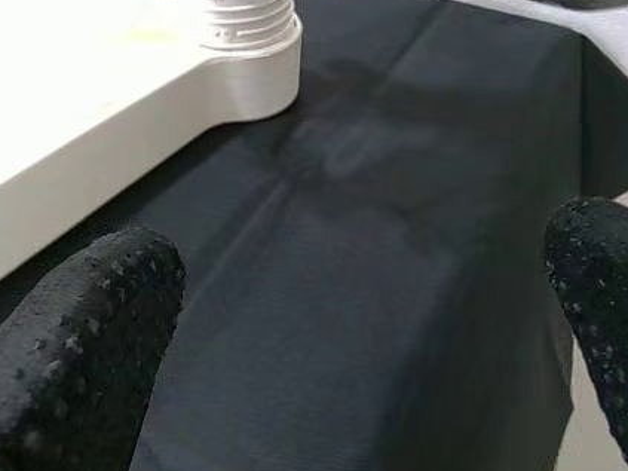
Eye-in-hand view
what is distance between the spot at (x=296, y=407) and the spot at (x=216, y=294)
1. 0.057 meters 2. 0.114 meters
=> 1.
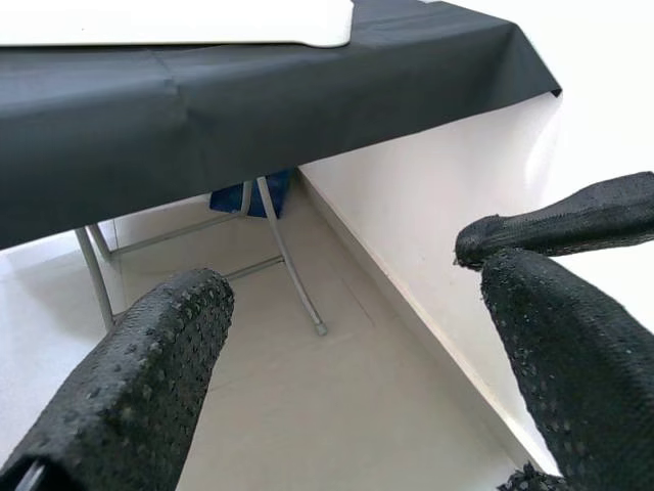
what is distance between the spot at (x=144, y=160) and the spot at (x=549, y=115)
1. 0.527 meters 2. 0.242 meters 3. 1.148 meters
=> 1.
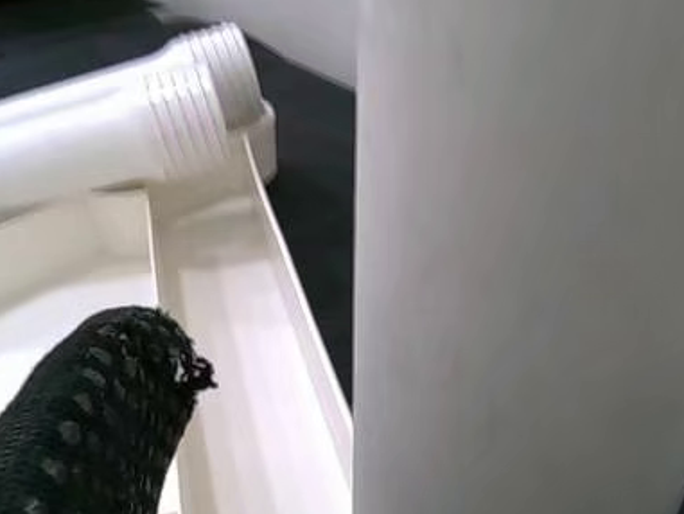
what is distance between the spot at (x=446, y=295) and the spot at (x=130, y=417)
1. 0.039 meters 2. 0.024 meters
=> 1.
